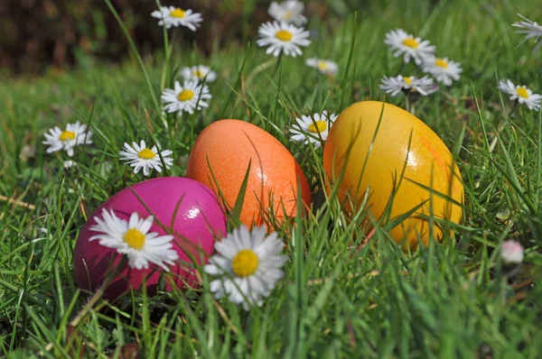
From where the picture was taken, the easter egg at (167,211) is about 12.3 inches away.
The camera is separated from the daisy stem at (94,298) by 11.4 inches.
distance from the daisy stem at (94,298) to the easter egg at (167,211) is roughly 1.6 inches
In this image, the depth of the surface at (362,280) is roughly 11.6 inches.
